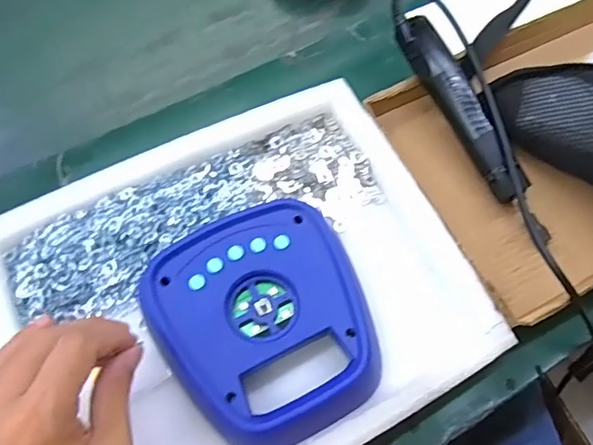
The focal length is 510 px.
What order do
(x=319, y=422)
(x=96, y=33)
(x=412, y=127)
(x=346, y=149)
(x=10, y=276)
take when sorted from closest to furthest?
(x=319, y=422) < (x=10, y=276) < (x=346, y=149) < (x=412, y=127) < (x=96, y=33)

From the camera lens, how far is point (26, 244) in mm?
431

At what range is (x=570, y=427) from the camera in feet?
2.075

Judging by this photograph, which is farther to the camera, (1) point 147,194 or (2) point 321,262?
(1) point 147,194

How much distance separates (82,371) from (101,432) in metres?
0.039

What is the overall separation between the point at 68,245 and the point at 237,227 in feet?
0.457

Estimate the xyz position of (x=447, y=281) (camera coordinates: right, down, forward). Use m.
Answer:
(0.125, 0.049, 0.411)

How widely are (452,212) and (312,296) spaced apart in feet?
0.617

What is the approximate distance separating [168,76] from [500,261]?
15.13 inches

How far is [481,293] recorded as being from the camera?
39.7 centimetres

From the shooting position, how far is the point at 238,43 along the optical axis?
22.82 inches

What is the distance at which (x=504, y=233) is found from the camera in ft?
1.528

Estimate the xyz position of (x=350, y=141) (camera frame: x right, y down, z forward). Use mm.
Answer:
(51, -75, 477)

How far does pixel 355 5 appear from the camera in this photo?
0.610 m

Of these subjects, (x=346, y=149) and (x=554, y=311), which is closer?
(x=554, y=311)

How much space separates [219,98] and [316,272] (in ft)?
0.772

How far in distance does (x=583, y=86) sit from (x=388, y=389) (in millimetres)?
329

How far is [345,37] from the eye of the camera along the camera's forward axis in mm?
563

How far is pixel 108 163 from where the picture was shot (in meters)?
0.488

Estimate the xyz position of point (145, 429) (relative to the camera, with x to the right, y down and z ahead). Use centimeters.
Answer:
(-11.3, 15.5, 38.2)

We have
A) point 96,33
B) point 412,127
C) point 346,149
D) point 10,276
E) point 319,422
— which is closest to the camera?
point 319,422

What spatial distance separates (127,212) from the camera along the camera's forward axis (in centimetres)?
43.8

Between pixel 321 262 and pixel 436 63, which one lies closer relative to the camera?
pixel 321 262
